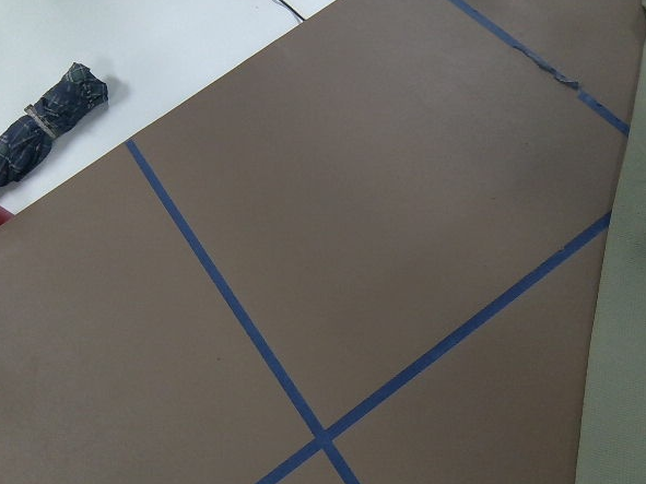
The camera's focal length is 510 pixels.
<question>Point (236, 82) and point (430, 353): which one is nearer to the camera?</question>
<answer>Point (430, 353).</answer>
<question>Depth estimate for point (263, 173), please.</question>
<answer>Approx. 21.3 inches.</answer>
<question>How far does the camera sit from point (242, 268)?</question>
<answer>Approx. 19.7 inches.</answer>
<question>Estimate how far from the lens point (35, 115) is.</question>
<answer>Approx. 28.3 inches.</answer>
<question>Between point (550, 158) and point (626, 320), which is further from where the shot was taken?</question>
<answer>Point (550, 158).</answer>
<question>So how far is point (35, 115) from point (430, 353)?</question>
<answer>Approx. 25.0 inches.</answer>
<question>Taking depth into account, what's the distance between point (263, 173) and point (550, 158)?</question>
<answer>Approx. 11.3 inches.</answer>
